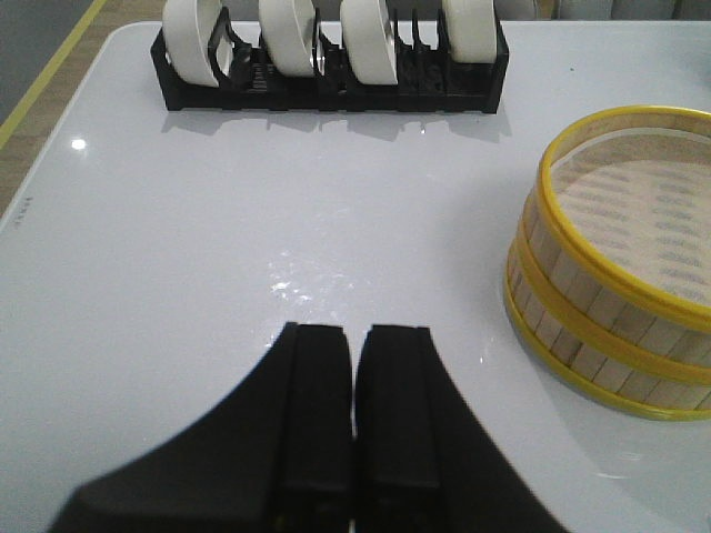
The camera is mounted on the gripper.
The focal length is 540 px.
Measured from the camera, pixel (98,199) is 0.57 m away.
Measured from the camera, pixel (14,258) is 0.52 m away.
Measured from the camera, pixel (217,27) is 0.66 m away.
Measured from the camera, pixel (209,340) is 0.46 m away.
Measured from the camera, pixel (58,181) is 0.58 m away.
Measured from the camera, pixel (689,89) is 0.70 m away.
